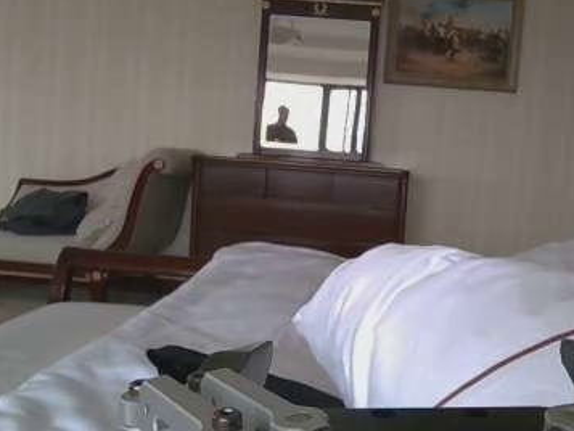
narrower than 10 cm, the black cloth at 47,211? No.
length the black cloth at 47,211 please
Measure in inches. 16.8 in.
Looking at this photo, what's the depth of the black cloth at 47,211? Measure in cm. 327.0 cm.
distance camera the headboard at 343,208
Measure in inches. 132.2 in.
